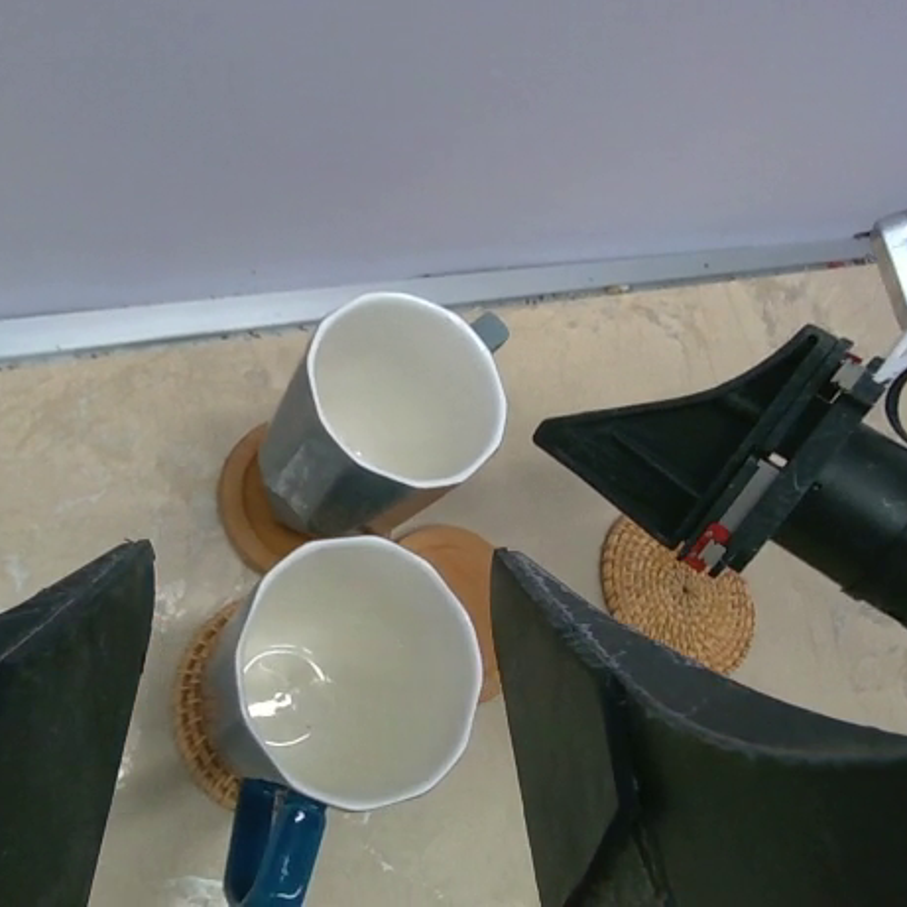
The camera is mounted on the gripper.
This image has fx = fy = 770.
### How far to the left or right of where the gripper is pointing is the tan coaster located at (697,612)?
20.4 cm right

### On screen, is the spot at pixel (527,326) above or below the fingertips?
above

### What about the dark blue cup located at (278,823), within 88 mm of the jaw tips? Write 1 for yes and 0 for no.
0

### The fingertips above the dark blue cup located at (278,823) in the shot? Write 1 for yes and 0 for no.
1

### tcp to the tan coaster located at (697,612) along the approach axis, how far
roughly 14.0 cm

